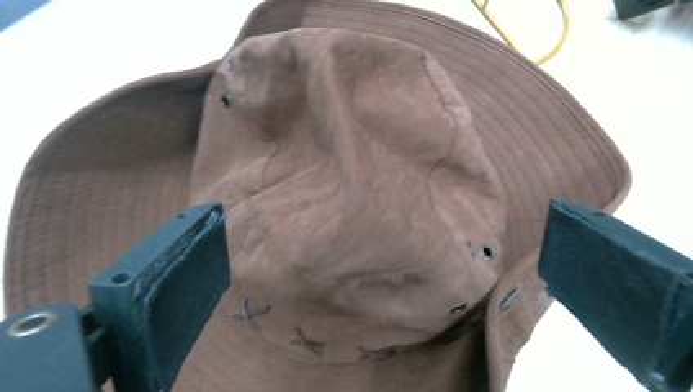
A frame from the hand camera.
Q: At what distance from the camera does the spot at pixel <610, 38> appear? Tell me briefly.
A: 33.1 cm from the camera.
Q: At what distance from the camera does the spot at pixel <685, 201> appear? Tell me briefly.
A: 26.4 cm from the camera.
